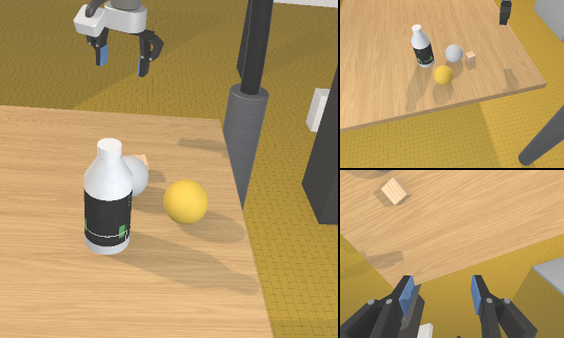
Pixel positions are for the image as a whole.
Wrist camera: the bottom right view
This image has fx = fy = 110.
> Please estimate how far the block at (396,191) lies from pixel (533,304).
7.5 ft
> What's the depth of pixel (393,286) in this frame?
1.0 ft
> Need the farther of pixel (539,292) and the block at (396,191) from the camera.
pixel (539,292)
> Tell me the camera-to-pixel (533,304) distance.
5.6 ft
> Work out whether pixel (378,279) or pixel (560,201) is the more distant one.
pixel (378,279)
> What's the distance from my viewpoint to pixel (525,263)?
4.3 ft
